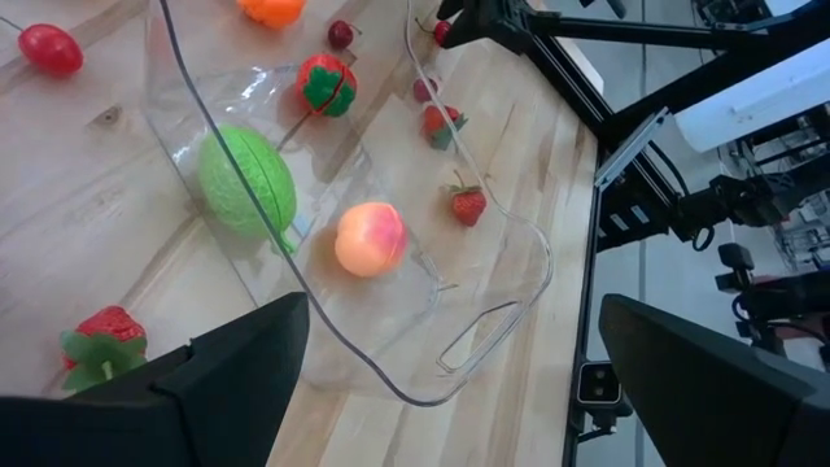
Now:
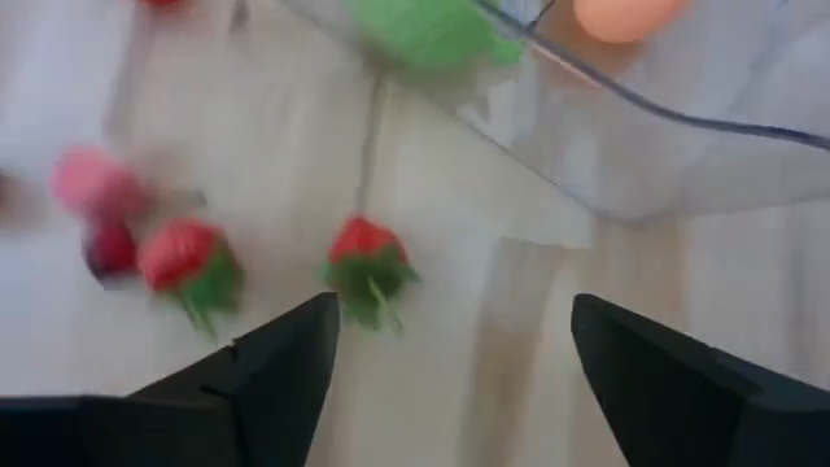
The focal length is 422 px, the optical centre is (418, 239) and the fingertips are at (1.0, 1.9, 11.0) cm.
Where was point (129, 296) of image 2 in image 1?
out of view
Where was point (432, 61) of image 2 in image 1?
[236, 228]
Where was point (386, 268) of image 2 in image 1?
[124, 356]
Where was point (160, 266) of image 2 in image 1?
out of view
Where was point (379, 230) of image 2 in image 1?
[134, 325]
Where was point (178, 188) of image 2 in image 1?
out of view
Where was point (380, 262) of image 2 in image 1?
[122, 350]
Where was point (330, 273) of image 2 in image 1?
[71, 342]
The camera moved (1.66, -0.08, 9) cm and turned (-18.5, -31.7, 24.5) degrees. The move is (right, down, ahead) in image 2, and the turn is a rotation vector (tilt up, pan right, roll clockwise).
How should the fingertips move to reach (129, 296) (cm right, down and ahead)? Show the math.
Same point in image 1: out of view, so can't triangulate
Estimated depth ~ 17.4 cm
Right of the camera ~ -12.1 cm
Down from the camera ~ 2.4 cm
Offset = (right, down, depth) - fingertips = (-12.1, 2.4, 17.4) - (1.0, 1.9, 11.0) = (-13.1, 0.5, 6.4) cm
Would the fingertips close on that exact spot? no
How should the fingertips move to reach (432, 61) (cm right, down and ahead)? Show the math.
Same point in image 1: (236, 228)
Lens distortion: small
Corrected for the turn = (236, 228) rotated by (18.5, 31.7, -24.5) degrees = (455, 119)
Disparity in y = 119 - 61 = 58 px
Pixels from centre = 119 - 239 = -120 px
Depth = (focal length * move down - pixels from centre * move ahead) / disparity = (422 * (-0.08) - (-120) * 9) / 58 = (-33.76 - (-1080)) / 58 = 1046.24 / 58 = 18.0 cm
Right of the camera = (x - centre x) * depth / focal length = (432 - 418) * 18.0 / 422 = 0.6 cm
Down from the camera = (y - centre y) * depth / focal length = (61 - 239) * 18.0 / 422 = -7.6 cm
Offset = (right, down, depth) - fingertips = (0.6, -7.6, 18.0) - (1.0, 1.9, 11.0) = (-0.4, -9.5, 7.0) cm
Would the fingertips close on that exact spot? no
